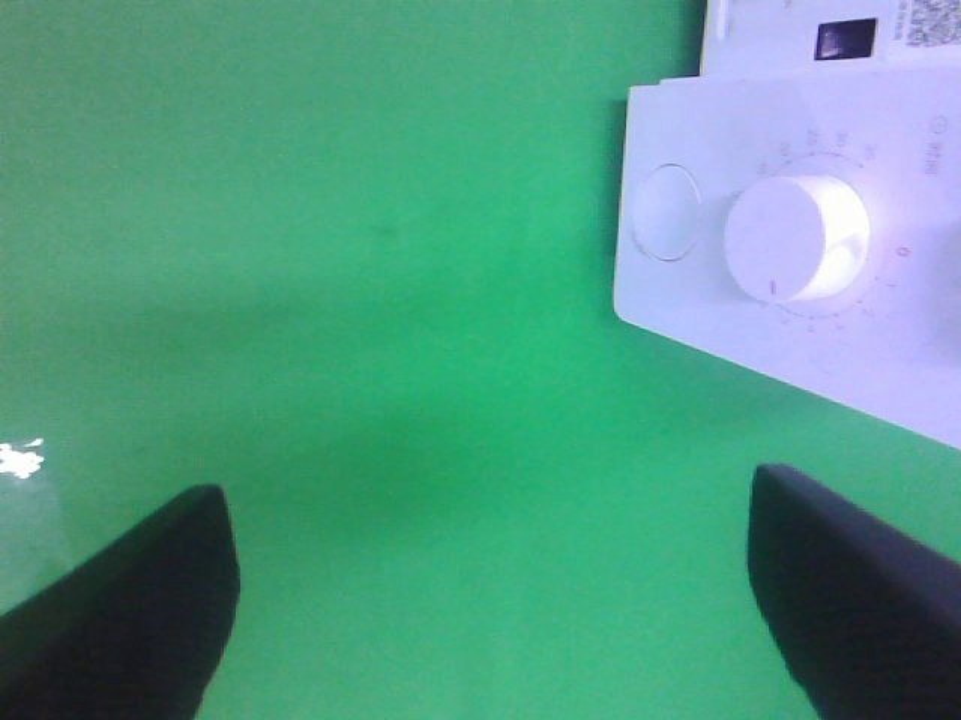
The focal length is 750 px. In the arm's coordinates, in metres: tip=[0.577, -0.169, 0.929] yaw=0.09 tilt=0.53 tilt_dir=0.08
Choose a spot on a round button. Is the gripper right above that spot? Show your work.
Round button: pixel (665, 215)
Spot straight below the gripper: (221, 272)
Error right in the picture ≈ 0.142 m
Error up in the picture ≈ 0.016 m
Picture right, in the arm's axes = (cos(yaw), sin(yaw)) = (cos(0.09), sin(0.09)) = (0.996, 0.090)
Picture up, in the arm's axes = (-sin(yaw), cos(yaw)) = (-0.090, 0.996)
Move = error right × picture right + error up × picture up = 0.142 × (0.996, 0.090) + 0.016 × (-0.090, 0.996) = (0.140, 0.029) m
Goal = tip + move = (0.577, -0.169) + (0.140, 0.029) = (0.717, -0.140) m
Distance to move = √(0.140² + 0.029²) = 0.143 m
Lined up (within 0.02 m)? 0.143 ≥ 0.02, so no
